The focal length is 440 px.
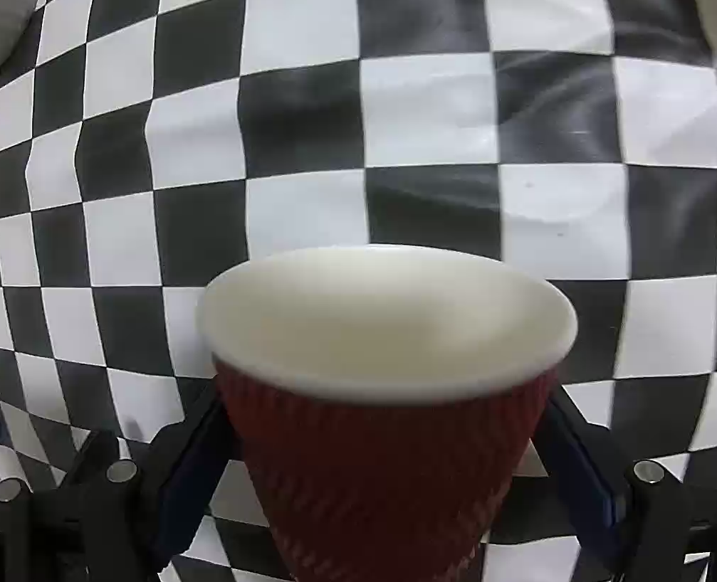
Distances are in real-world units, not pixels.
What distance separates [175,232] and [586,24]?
0.177 m

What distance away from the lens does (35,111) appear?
173 millimetres

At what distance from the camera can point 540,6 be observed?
12.1cm

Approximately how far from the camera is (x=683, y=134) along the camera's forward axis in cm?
12.0

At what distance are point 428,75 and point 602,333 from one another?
111mm

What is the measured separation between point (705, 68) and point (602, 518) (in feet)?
0.525

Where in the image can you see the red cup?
[380,466]

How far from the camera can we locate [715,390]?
0.136 meters

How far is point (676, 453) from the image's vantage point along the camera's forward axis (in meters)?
0.145

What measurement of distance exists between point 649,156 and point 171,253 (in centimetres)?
18.8

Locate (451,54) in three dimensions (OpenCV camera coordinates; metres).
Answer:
(0.031, -0.081, 0.132)

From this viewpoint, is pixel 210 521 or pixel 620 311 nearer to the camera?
pixel 620 311

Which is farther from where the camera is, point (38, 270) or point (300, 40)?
point (38, 270)

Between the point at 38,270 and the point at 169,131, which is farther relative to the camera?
the point at 38,270

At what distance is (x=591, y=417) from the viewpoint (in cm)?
14.9

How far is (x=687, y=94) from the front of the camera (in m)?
0.116

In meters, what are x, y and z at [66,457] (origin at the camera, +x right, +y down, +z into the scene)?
(-0.185, 0.107, 0.218)

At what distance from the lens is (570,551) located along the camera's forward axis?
0.164 metres
